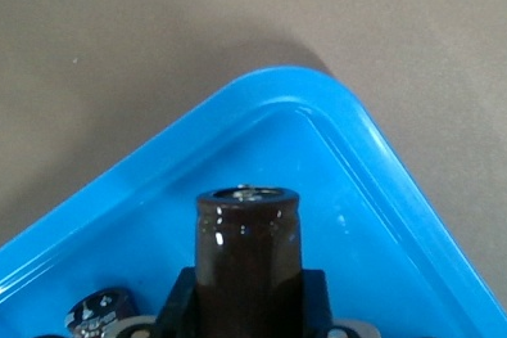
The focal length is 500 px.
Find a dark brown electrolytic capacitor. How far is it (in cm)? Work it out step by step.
Position in the image: (245, 274)
Opposite edges: (199, 305), (302, 305)
Size in the image = 302 - 199 = 103 px
Real size ~ 2.9 cm
Distance from the camera = focal length * real size / size in the image = 500 * 2.9 / 103 = 14.1 cm
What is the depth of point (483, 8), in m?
0.207
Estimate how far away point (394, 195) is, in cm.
19.9
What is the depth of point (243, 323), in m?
0.133
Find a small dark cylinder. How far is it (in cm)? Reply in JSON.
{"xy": [100, 312], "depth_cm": 23.0}
